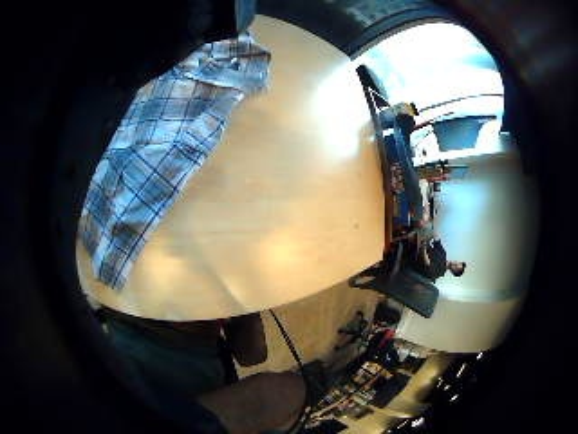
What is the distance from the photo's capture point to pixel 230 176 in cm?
14.2

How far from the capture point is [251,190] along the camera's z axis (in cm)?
15.5

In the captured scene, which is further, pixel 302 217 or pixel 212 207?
pixel 302 217

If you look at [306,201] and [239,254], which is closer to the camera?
[239,254]

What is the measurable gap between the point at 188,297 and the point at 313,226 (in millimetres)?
181

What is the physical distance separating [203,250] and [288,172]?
13.6 centimetres

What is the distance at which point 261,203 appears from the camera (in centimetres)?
16.0

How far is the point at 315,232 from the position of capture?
201mm

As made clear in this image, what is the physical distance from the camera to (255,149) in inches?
6.29

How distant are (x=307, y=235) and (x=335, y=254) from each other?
7.2 centimetres

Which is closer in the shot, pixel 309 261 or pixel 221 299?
pixel 221 299

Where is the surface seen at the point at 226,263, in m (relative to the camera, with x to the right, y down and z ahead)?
(-0.070, 0.070, 0.133)

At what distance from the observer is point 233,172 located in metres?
0.144

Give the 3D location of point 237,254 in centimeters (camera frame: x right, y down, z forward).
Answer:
(-5.9, 6.2, 14.0)

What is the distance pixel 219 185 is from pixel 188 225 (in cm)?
5.1

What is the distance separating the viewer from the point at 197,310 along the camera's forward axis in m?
0.106

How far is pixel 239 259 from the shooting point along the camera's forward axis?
141 millimetres

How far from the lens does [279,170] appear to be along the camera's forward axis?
0.578 feet

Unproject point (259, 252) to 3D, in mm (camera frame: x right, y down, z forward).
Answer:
(-38, 64, 154)

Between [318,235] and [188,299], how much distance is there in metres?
0.188

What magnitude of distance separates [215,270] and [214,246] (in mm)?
26
